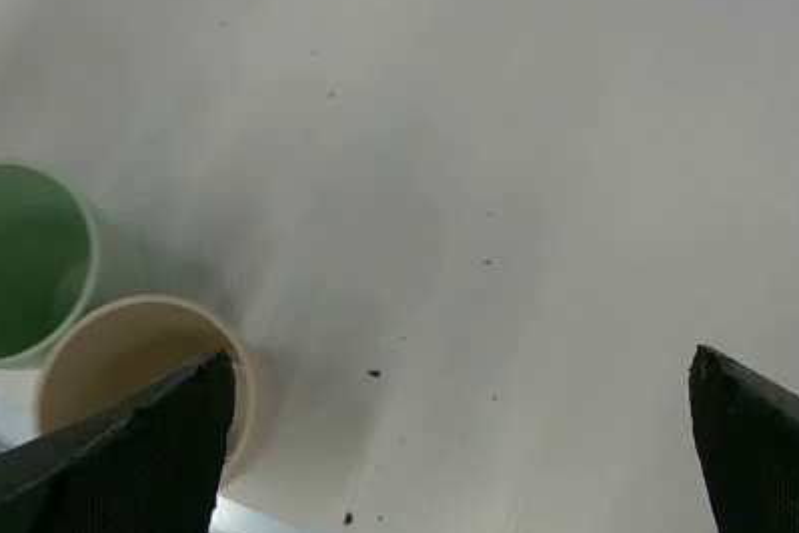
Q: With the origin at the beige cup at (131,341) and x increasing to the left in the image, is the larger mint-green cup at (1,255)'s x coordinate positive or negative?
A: Positive
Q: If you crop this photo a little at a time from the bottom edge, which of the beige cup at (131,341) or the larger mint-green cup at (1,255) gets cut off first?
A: The beige cup
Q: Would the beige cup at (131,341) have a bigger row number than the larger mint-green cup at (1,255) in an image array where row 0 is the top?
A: Yes
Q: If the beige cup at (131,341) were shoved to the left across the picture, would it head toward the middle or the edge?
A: The edge
